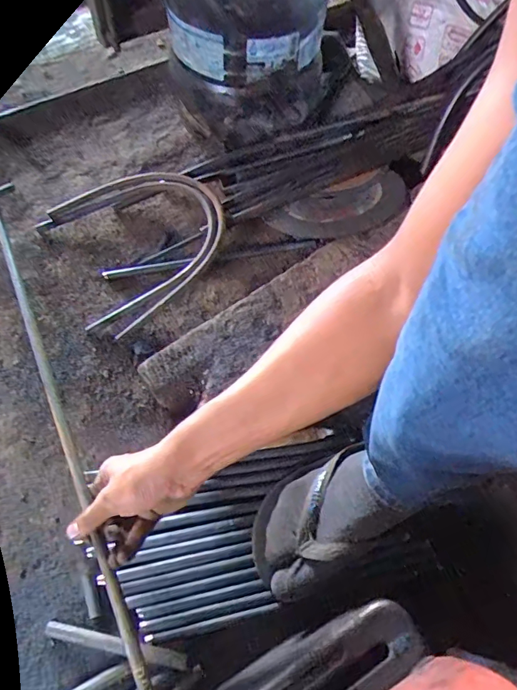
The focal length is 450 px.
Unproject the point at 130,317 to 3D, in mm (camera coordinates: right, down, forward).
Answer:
(-171, -36, 604)

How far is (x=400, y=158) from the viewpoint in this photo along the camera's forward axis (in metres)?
0.706

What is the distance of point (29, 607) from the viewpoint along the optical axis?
447mm

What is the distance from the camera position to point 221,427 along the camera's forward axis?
0.385 metres

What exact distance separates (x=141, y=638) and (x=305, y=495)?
0.207 metres

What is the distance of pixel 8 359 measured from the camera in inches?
22.71

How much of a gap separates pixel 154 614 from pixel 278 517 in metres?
0.152

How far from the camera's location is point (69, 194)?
0.717 meters

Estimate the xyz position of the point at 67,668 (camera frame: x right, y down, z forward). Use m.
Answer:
(-0.180, 0.304, 0.425)

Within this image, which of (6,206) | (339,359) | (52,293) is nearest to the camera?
(339,359)

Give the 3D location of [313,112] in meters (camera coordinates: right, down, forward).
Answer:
(0.096, -0.402, 0.781)

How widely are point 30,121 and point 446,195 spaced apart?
851mm

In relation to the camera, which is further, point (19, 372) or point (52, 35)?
point (52, 35)

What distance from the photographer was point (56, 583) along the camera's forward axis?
0.459m

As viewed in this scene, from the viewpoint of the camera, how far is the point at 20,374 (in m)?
0.565

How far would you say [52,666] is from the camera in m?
0.423

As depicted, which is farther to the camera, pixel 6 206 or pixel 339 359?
pixel 6 206

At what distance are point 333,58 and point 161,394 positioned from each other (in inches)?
31.76

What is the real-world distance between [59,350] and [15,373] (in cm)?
5.8

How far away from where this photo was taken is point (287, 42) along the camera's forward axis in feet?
1.984

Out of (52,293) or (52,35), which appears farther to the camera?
(52,35)

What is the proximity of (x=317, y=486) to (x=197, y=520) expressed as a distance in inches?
5.32

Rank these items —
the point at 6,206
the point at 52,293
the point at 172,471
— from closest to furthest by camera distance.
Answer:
the point at 172,471 < the point at 52,293 < the point at 6,206
